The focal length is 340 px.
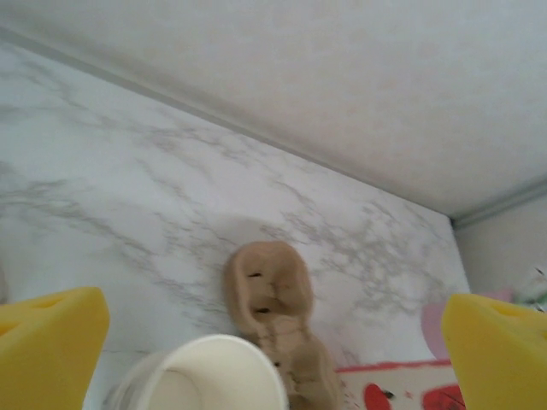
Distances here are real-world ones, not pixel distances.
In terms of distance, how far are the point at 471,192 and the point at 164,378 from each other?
0.786 metres

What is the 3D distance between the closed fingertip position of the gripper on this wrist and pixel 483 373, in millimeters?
52

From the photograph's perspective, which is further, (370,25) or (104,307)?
(370,25)

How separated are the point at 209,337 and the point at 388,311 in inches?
18.22

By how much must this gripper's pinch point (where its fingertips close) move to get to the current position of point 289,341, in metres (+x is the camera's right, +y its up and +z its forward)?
(0.018, -0.123, 0.275)

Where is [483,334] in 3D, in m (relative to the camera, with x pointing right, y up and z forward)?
(0.049, -0.031, 0.077)

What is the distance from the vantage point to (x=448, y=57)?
1.529 feet

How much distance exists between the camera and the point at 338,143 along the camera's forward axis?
2.074 ft

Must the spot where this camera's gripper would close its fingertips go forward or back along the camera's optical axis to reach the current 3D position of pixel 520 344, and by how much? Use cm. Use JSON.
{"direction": "back", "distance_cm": 2.9}

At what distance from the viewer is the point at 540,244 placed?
2.386 feet

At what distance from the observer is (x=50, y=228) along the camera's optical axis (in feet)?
1.153

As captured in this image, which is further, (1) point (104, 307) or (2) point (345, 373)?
(2) point (345, 373)

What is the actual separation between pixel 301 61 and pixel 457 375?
459mm

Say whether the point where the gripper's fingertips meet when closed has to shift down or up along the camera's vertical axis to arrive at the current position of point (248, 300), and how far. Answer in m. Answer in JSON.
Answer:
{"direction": "down", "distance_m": 0.077}

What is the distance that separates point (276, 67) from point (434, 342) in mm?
534

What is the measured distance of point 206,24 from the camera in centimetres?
42.7

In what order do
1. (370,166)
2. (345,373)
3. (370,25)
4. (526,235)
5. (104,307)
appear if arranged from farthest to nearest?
(526,235) → (370,166) → (370,25) → (345,373) → (104,307)

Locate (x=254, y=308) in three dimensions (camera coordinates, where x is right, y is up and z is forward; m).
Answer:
(-0.022, -0.129, 0.410)

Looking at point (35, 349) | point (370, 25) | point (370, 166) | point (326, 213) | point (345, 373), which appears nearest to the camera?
point (35, 349)

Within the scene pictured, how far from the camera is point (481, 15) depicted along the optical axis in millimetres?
413

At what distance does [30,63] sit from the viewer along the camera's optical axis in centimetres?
41.8

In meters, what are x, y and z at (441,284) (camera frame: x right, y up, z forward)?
(0.357, -0.172, 0.701)

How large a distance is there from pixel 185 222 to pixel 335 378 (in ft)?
0.863

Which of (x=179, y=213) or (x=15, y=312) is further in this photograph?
(x=179, y=213)

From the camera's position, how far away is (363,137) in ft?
2.023

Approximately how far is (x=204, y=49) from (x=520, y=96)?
496 millimetres

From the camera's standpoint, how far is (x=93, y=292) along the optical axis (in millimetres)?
89
